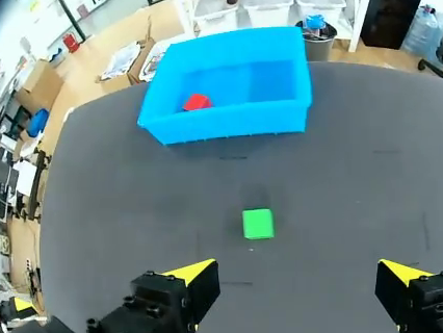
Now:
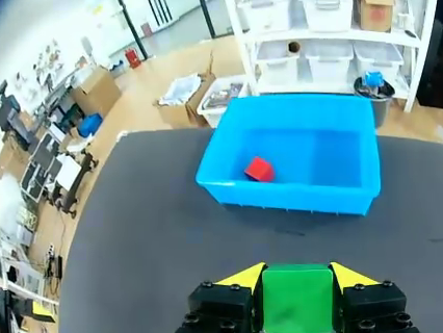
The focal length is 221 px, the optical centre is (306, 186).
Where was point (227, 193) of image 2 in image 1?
[168, 128]
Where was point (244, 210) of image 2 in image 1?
[187, 146]
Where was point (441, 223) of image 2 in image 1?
[383, 135]
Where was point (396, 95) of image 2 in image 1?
[339, 36]
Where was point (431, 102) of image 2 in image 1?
[376, 42]
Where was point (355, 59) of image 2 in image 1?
[295, 5]
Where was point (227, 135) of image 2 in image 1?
[165, 79]
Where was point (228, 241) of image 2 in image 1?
[175, 179]
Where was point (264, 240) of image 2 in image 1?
[208, 170]
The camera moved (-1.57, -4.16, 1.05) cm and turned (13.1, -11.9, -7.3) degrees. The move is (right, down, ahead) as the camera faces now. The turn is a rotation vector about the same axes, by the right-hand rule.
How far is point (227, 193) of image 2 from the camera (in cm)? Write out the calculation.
Match in image 1: (168, 128)
Lens distortion: too large to triangulate
Depth by eye ≈ 27.2 cm
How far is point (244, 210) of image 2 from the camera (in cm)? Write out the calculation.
Match in image 1: (187, 146)
Lens distortion: too large to triangulate
Depth by eye ≈ 30.6 cm
